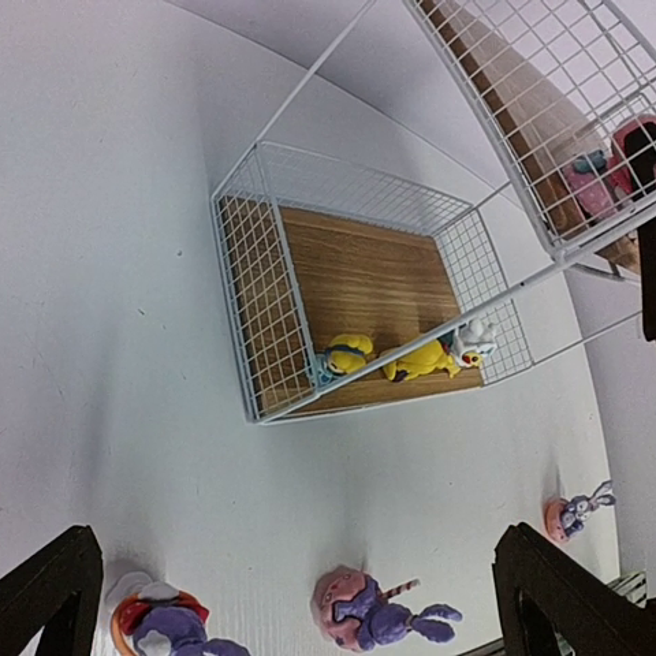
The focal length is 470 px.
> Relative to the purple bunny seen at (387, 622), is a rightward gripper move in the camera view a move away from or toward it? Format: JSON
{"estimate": "toward"}
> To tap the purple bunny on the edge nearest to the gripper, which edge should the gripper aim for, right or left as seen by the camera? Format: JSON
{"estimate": "left"}
